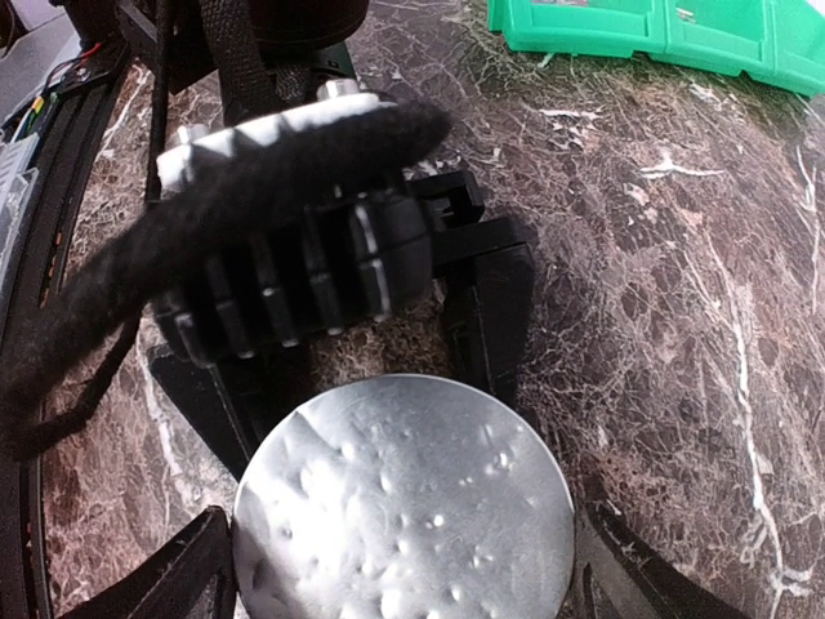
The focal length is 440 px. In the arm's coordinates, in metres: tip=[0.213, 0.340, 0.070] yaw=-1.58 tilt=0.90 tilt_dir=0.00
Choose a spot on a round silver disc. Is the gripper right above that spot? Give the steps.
Round silver disc: pixel (402, 499)
Spot straight below the gripper: (402, 534)
Offset right in the picture ≈ 0.001 m
Offset up in the picture ≈ 0.008 m
Picture right, in the arm's axes = (cos(yaw), sin(yaw)) = (cos(-1.58), sin(-1.58)) = (-0.009, -1.000)
Picture up, in the arm's axes = (-sin(yaw), cos(yaw)) = (1.000, -0.009)
Move = offset right × picture right + offset up × picture up = 0.001 × (-0.009, -1.000) + 0.008 × (1.000, -0.009) = (0.008, -0.001) m
Target = tip + move = (0.213, 0.340) + (0.008, -0.001) = (0.221, 0.339) m
Length of the move = √(0.008² + (-0.001)²) = 0.008 m
Lined up (within 0.02 m)? 0.008 < 0.02, so yes
